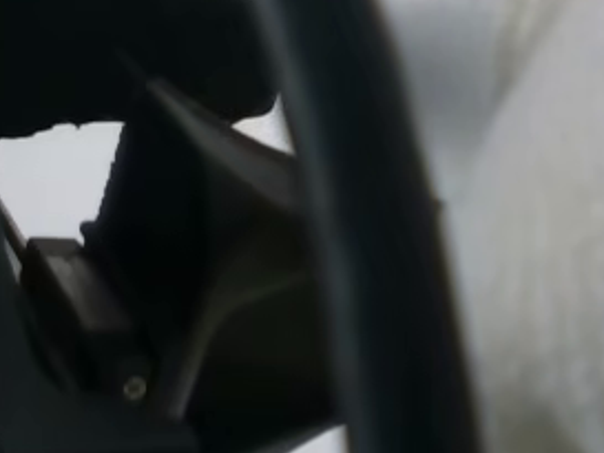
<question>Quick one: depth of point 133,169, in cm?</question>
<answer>15.0</answer>
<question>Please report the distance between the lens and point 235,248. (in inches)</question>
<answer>5.6</answer>
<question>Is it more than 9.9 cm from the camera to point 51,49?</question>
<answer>yes</answer>
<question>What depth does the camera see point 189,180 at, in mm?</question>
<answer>145</answer>
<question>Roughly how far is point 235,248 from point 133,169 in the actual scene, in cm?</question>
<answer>1.7</answer>
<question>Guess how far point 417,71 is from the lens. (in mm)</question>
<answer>215</answer>
